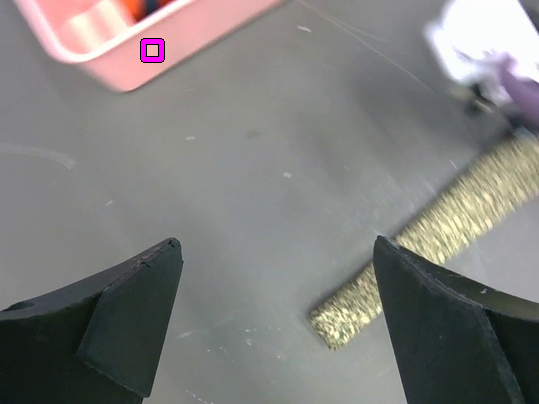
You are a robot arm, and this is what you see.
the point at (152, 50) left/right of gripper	left
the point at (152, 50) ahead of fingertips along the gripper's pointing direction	21.9 centimetres
